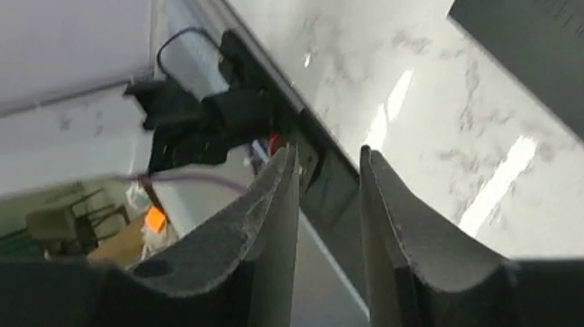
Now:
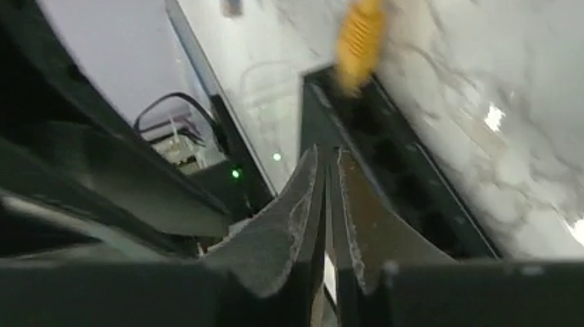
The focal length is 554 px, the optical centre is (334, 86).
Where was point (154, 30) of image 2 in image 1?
out of view
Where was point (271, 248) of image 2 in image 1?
on the gripper
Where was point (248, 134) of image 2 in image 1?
[276, 57]
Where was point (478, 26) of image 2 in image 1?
out of view
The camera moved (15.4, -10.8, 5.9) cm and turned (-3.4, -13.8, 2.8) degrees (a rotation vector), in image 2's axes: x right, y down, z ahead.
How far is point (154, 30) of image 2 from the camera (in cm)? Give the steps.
Same point in image 1: out of view, so can't triangulate
Estimated depth ≈ 76.2 cm
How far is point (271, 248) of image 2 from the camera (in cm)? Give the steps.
Same point in image 1: it moves with the camera, so can't triangulate
Estimated depth ≈ 8.5 cm
